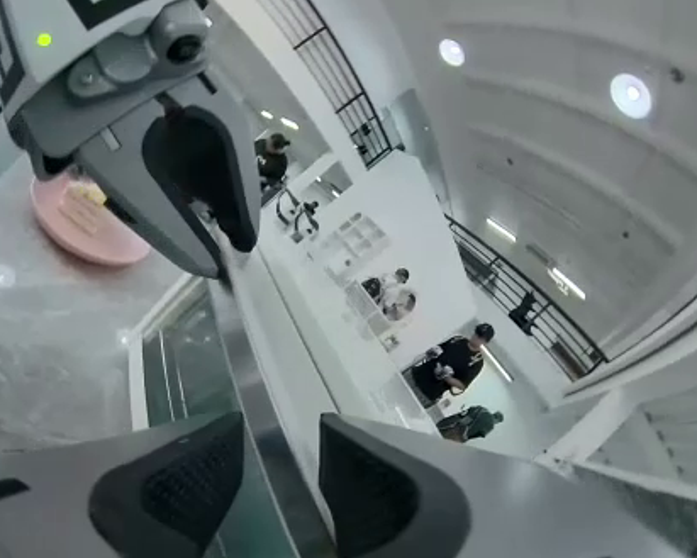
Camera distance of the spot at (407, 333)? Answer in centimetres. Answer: 360.7 centimetres
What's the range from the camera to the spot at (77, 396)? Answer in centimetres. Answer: 15.8 centimetres
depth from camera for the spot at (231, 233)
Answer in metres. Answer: 0.152 metres
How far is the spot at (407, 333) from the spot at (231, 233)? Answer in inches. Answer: 144.0 inches
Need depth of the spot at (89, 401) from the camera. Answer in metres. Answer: 0.168 metres
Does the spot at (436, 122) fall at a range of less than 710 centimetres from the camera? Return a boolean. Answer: True
